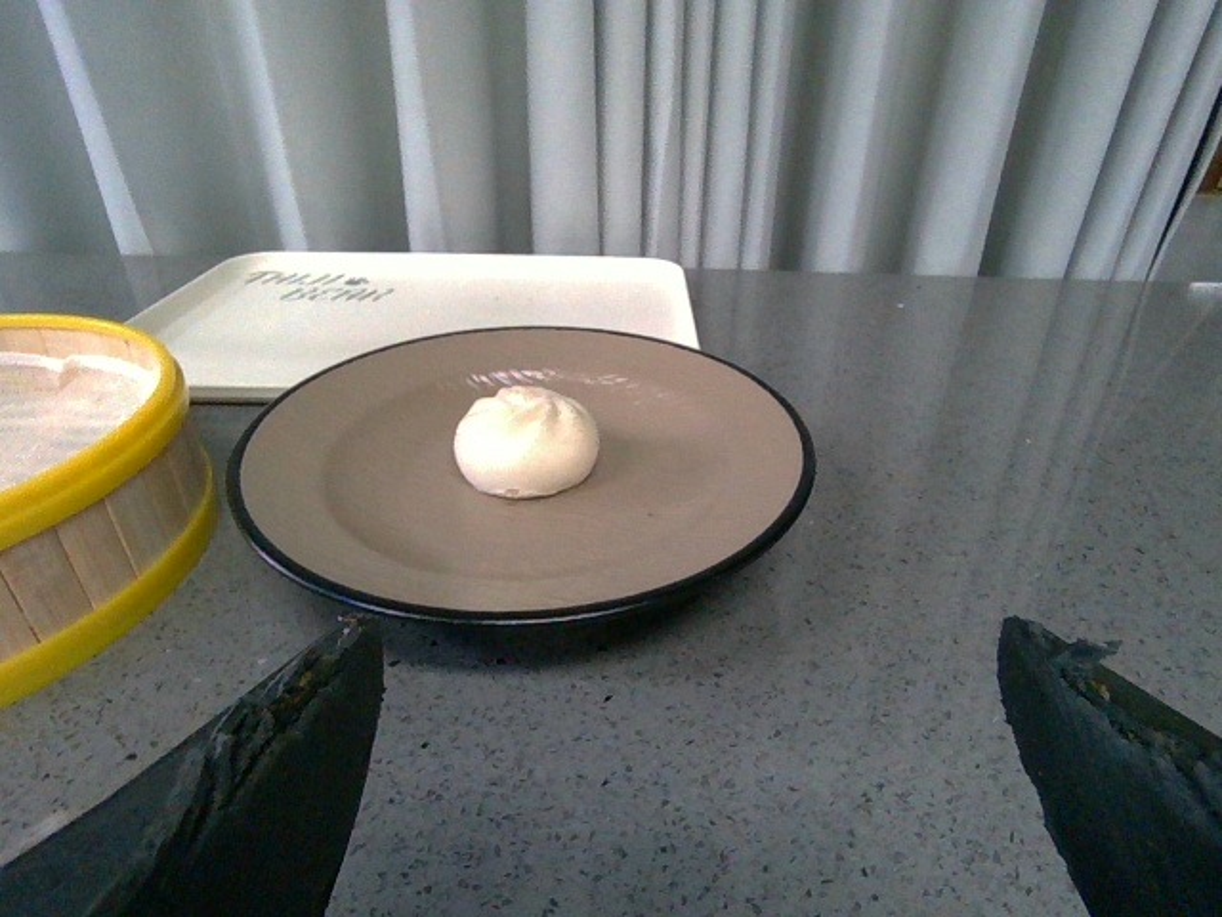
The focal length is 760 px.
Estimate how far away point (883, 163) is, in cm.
64.5
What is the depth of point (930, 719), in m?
0.24
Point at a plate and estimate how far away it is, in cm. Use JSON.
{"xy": [688, 480], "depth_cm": 31.5}
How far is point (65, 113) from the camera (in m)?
0.67
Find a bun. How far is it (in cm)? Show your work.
Location: (526, 440)
Endpoints: (453, 442), (598, 442)
Span in pixels = 598 - 453 = 145 px
True span ≈ 5.8 cm
Depth = focal length · true span / span in pixels = 760 · 5.8 / 145 = 30.4 cm
